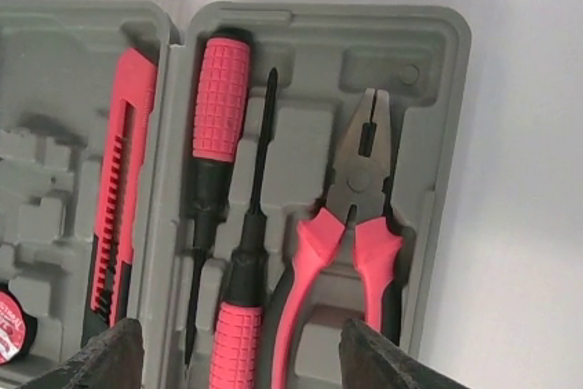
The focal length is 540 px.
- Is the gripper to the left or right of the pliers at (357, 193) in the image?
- left
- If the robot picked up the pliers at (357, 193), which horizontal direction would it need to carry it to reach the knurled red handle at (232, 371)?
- left
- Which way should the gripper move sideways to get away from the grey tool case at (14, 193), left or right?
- right
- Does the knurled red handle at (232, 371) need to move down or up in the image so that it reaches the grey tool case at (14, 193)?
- up
